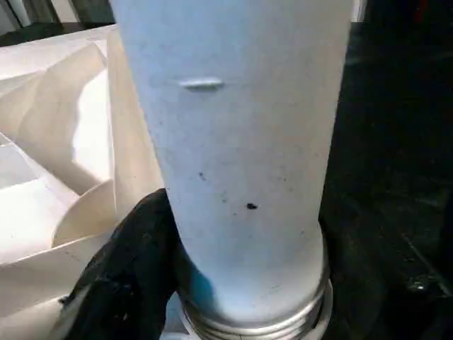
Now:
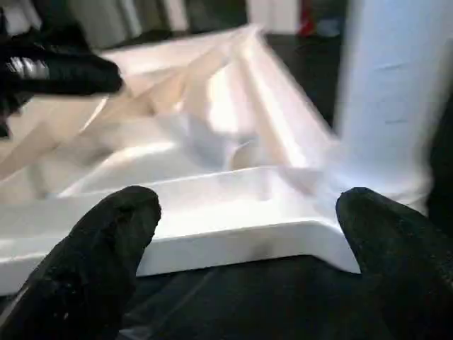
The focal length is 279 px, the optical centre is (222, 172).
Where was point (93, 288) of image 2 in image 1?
on the gripper
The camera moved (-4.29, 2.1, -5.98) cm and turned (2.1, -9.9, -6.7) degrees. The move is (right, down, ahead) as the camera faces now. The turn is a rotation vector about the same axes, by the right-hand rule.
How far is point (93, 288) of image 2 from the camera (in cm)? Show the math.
Match in image 1: it moves with the camera, so can't triangulate
Depth by eye: about 6.1 cm
